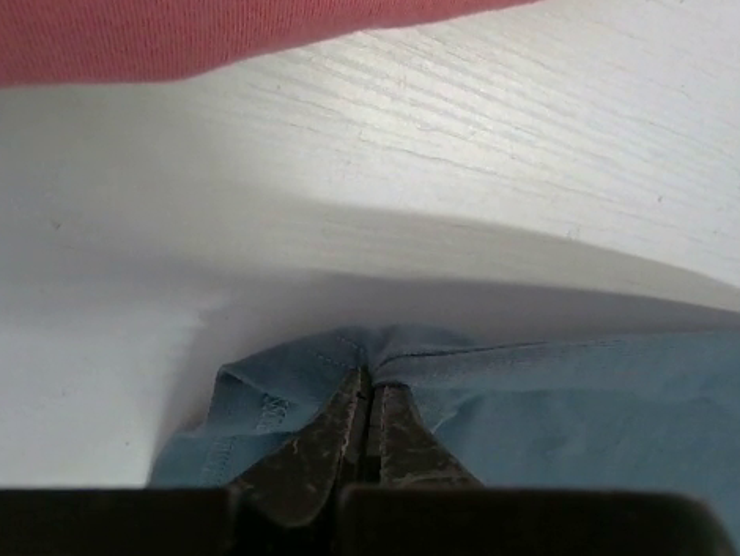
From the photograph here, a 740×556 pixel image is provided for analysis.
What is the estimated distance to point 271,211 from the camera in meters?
0.165

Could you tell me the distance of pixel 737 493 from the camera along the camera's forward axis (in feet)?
0.872

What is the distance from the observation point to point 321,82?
0.514 feet

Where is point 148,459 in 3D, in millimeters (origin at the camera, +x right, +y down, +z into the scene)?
(-65, 53, 180)

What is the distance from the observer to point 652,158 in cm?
19.1

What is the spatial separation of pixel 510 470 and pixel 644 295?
0.079 meters

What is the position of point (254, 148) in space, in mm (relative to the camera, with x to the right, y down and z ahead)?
(-29, -32, 158)

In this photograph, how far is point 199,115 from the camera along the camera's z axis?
15.2 centimetres

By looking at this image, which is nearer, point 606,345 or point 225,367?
point 225,367

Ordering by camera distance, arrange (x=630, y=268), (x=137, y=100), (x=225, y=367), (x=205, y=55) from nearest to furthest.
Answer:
1. (x=205, y=55)
2. (x=137, y=100)
3. (x=225, y=367)
4. (x=630, y=268)

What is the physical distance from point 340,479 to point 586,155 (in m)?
0.138

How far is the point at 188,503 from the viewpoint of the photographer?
0.034m

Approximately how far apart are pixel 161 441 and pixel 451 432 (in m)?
0.093

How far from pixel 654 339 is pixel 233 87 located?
16.0 cm

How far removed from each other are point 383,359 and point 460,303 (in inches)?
1.26

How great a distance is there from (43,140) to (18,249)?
0.027 metres

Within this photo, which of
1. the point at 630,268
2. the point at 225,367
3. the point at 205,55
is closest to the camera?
the point at 205,55

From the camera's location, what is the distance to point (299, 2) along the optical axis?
0.109 meters

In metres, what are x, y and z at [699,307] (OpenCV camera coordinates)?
(0.120, 0.011, 0.219)

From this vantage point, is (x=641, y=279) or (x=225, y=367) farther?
(x=641, y=279)

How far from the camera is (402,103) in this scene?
0.537ft

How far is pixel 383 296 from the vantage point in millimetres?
182

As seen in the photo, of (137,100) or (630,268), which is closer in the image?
(137,100)
